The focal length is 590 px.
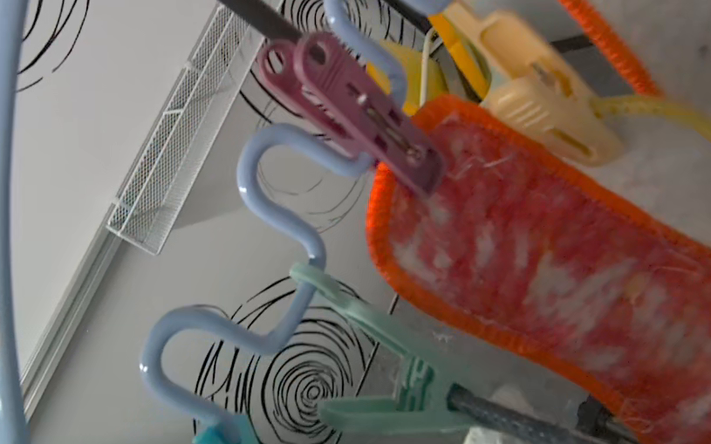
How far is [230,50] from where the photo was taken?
2.323ft

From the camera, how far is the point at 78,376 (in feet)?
2.264

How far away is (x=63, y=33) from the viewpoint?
2.128 feet

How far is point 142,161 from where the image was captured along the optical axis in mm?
688

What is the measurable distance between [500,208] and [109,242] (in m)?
0.614

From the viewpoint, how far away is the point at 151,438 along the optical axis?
2.450 feet

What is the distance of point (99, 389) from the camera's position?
0.705 m

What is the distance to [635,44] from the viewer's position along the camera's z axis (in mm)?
209

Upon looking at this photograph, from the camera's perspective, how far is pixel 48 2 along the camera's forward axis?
63.7cm

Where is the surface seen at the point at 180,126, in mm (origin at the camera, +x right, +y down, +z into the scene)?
(-216, -109, 680)

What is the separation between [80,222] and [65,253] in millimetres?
38

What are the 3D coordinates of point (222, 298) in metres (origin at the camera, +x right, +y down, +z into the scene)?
(-0.185, 0.096, 0.785)

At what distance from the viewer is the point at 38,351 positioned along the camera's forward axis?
0.651m

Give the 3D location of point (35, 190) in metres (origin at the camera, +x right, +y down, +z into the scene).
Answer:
(-0.384, -0.035, 0.645)
